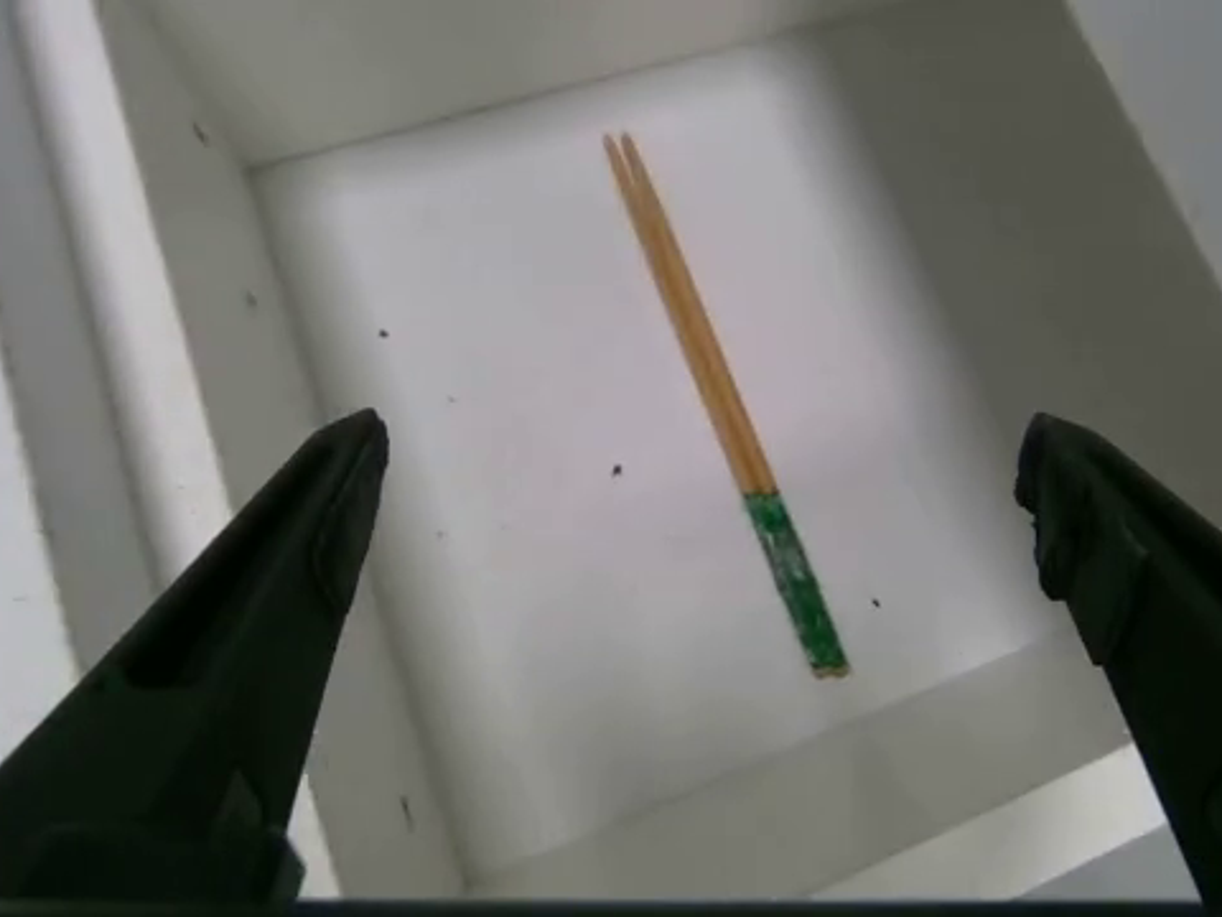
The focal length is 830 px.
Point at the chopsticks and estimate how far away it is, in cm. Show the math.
Location: (726, 406)
Edge pixels: (615, 135), (834, 676)
Size in the image = √((834 − 615)² + (676 − 135)²) = 584 px
Physical size ≈ 24.4 cm
Depth = focal length × physical size ÷ size in the image = 830 × 24.4 ÷ 584 = 34.7 cm
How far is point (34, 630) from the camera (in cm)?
13.2
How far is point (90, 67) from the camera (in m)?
0.184
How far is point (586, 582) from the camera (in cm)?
31.6
